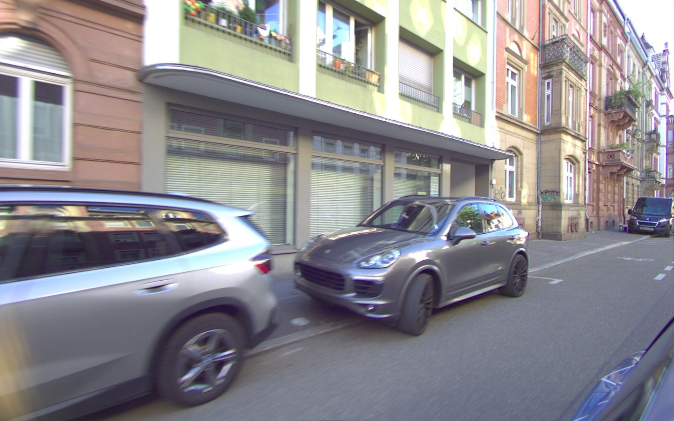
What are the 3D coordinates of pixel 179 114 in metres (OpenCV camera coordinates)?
(-2.82, -1.63, 6.44)

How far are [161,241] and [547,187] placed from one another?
1837 centimetres

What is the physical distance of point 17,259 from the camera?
2001mm

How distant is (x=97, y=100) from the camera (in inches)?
207

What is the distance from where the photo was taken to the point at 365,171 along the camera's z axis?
31.8ft

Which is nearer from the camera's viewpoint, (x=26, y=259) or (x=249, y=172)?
(x=26, y=259)

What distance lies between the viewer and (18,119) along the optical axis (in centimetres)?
492

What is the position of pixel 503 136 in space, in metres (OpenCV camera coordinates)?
(7.02, -2.78, 14.31)

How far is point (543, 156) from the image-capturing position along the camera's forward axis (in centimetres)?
1685

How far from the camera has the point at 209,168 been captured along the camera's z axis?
6.79 meters

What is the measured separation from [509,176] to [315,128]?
11.2 metres

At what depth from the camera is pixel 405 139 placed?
9.99m

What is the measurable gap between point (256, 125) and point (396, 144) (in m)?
4.10

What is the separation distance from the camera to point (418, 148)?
10.5 metres

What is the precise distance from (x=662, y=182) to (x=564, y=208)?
3368 centimetres

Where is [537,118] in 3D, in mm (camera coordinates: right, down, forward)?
(9808, -4082, 16697)

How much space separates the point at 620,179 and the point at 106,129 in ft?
113

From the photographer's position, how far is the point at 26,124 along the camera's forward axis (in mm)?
4949

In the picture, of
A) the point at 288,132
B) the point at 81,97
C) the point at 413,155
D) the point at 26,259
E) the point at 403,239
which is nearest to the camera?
the point at 26,259

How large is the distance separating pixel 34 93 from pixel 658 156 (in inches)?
2279

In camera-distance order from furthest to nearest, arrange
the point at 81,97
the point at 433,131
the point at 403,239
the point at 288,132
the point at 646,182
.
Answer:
the point at 646,182
the point at 433,131
the point at 288,132
the point at 81,97
the point at 403,239

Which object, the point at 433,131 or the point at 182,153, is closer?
the point at 182,153

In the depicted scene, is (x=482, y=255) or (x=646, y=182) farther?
(x=646, y=182)
